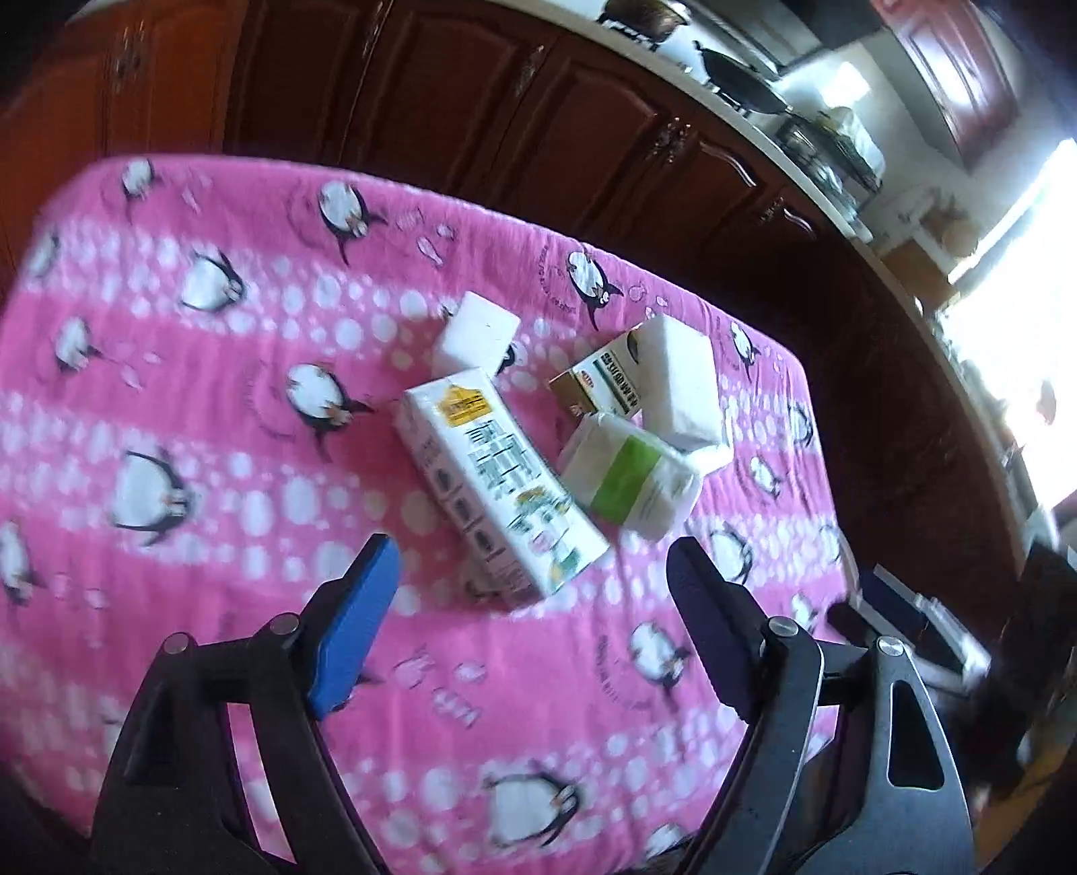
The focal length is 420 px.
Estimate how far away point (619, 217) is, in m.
1.109
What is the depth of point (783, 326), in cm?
136.1
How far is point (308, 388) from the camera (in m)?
0.209
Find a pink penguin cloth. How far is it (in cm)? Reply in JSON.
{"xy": [215, 332], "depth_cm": 19.3}
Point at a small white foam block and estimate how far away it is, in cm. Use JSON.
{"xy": [476, 338], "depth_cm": 24.1}
